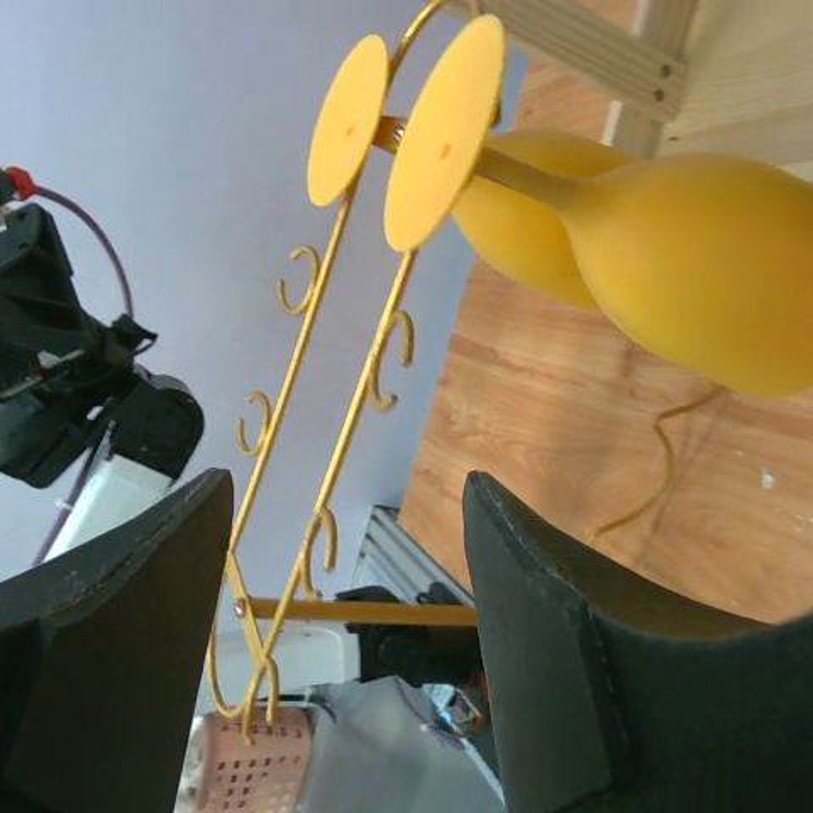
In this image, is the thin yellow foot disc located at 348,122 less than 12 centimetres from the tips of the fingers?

No.

